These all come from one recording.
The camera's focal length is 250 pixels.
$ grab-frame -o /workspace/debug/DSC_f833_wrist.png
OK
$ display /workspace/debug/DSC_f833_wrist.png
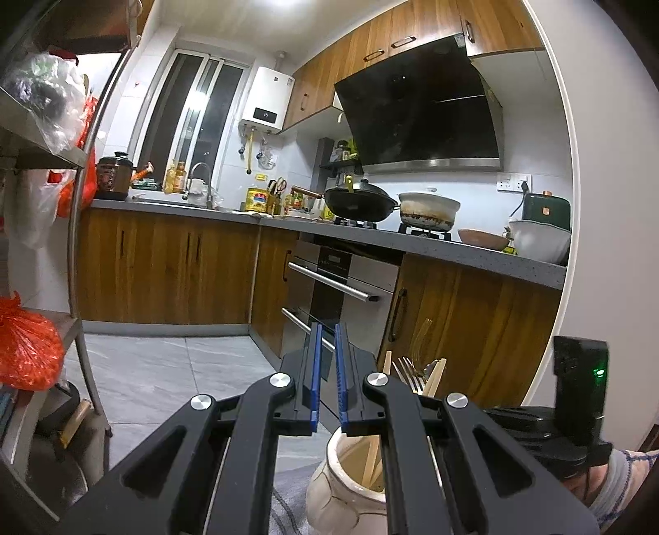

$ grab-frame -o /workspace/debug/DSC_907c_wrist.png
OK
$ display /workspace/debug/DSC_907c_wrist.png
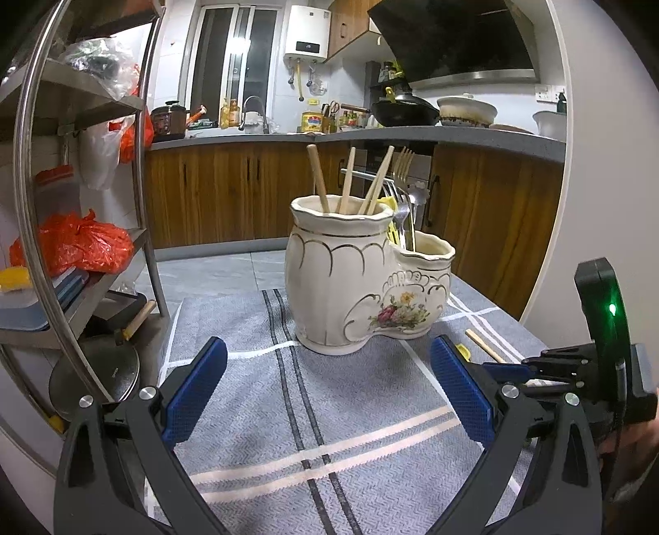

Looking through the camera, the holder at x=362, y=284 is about 7.5 inches away.
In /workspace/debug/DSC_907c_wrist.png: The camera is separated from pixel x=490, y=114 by 25.5 inches.
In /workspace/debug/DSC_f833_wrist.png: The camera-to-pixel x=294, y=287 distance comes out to 44.2 inches.
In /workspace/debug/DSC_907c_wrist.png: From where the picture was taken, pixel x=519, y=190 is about 15.4 inches away.
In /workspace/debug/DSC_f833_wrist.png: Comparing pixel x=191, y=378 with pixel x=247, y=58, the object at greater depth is pixel x=247, y=58.
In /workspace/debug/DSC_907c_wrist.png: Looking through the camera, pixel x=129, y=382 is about 16.8 inches away.
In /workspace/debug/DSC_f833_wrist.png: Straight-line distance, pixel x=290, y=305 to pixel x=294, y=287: 3.9 inches.
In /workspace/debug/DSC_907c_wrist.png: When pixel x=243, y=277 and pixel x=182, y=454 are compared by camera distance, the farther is pixel x=243, y=277.
